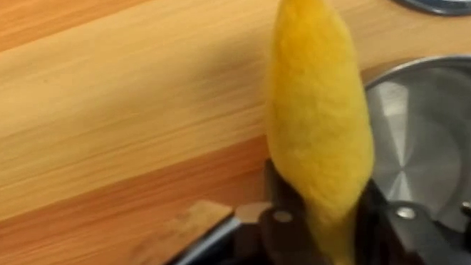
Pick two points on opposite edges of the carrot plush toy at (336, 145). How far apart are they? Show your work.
Physical span ~ 2.8 cm
Endpoints: (270, 154), (373, 141)
Span in the image = sqrt((373 - 270)**2 + (154 - 141)**2) = 104 px
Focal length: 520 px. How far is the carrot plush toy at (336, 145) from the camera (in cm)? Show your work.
Depth = focal length * physical span / span in the image = 520 * 2.8 / 104 = 14.0 cm
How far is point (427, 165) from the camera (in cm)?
19.6
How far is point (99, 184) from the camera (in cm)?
20.4
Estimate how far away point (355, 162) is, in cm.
13.8
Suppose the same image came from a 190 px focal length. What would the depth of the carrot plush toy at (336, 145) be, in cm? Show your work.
Depth = focal length * physical span / span in the image = 190 * 2.8 / 104 = 5.1 cm
